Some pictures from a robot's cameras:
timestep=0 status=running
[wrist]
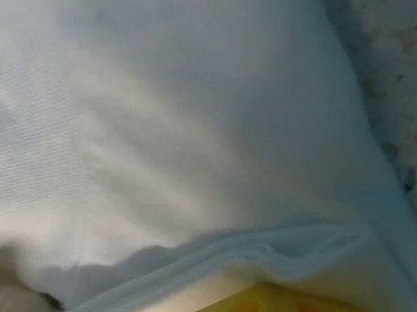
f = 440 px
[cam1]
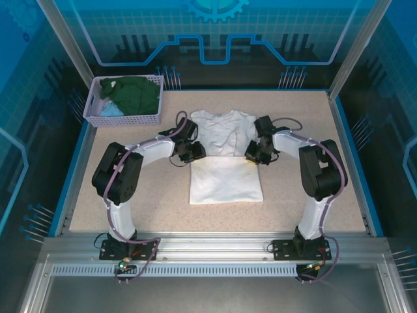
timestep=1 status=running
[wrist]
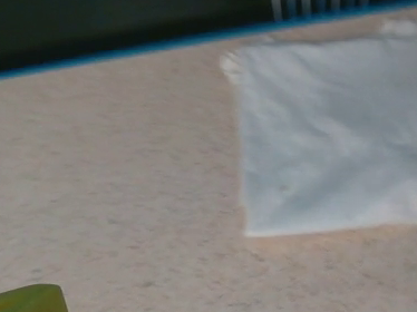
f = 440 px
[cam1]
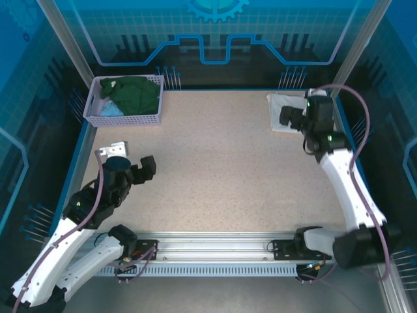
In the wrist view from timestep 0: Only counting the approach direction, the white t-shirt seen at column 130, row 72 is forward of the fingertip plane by 0.3 inches.
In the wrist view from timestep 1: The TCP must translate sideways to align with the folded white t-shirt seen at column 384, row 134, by 4.2 inches to the right.
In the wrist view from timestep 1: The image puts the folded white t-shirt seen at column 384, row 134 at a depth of 17.2 inches.
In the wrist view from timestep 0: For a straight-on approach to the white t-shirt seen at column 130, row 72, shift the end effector 1.1 inches to the left and 1.9 inches up.
